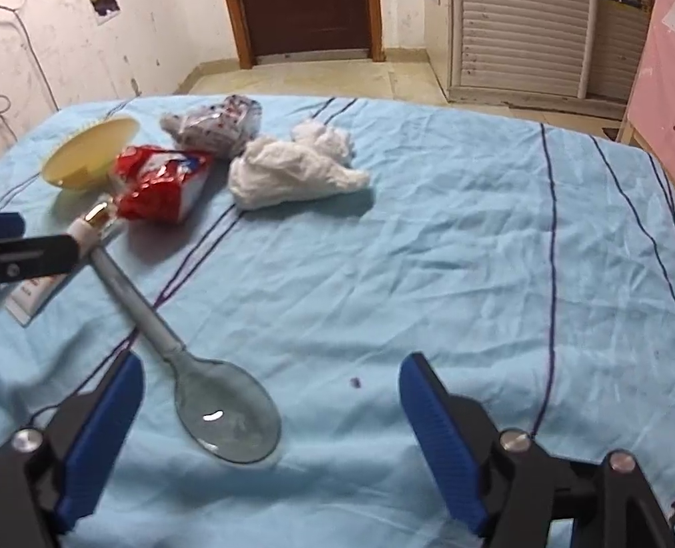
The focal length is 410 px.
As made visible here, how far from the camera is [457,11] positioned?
4.945 ft

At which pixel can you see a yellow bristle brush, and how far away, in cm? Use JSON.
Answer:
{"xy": [91, 151], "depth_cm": 22.5}

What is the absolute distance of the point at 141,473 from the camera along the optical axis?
11.7 centimetres

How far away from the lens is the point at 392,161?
0.785 feet

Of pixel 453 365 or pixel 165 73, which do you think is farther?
pixel 165 73

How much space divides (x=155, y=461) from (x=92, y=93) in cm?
170.6

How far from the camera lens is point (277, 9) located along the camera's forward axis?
2.10 m

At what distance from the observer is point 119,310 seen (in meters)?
0.17

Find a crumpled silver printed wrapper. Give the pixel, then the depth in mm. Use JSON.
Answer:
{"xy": [214, 125], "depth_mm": 225}

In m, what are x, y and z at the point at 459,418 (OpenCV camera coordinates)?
(0.028, 0.032, 0.087)

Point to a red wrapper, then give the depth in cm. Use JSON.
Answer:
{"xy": [161, 188], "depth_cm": 19.2}

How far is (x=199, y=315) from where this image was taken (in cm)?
17.0

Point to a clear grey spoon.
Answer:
(231, 425)

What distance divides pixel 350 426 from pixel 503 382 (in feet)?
0.19

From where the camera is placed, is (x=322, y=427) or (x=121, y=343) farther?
(x=121, y=343)

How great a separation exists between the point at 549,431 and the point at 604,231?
0.396 ft

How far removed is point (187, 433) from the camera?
13.2cm

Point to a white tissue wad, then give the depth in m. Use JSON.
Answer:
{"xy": [291, 165], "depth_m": 0.207}

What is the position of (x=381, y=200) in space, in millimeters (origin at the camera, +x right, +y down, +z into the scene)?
(24, -39, 215)

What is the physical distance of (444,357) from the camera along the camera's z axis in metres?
0.15

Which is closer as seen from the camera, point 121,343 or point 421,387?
point 421,387

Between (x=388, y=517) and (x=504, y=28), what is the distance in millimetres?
2017
